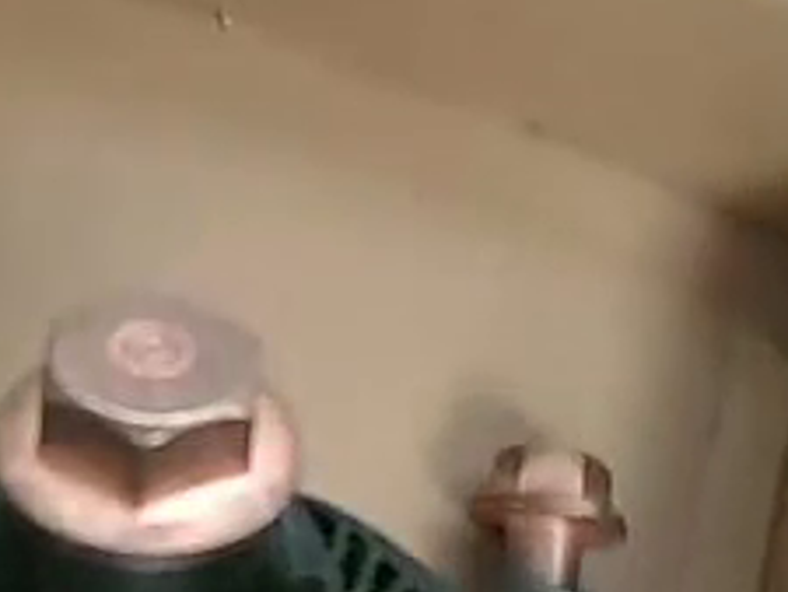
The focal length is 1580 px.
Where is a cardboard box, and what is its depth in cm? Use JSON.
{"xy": [68, 19], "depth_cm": 24.8}
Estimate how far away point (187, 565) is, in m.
0.105
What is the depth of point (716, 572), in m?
0.219
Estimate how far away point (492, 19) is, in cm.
22.5
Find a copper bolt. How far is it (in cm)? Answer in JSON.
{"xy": [551, 509], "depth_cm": 20.3}
